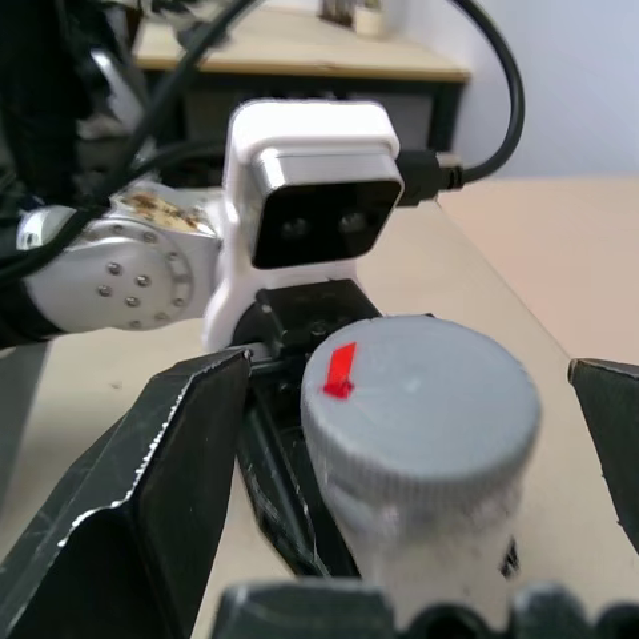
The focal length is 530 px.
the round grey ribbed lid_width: 45 mm
